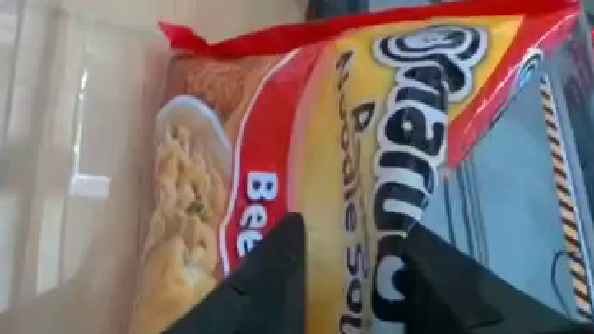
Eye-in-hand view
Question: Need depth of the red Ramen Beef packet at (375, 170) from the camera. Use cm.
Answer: 9.7 cm

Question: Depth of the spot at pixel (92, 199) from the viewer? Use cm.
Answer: 15.5 cm

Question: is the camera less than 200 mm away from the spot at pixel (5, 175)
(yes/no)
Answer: Yes

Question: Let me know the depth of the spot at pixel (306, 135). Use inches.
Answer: 4.4 in

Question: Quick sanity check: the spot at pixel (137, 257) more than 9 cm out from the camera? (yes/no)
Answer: Yes

